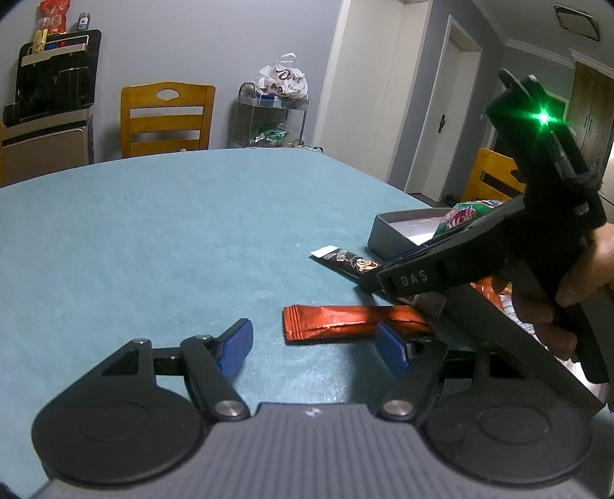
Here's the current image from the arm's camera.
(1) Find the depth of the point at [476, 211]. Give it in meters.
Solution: 0.269 m
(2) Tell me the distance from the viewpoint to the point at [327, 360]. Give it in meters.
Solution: 0.183 m
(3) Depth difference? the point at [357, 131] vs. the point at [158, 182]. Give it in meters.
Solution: 1.834 m
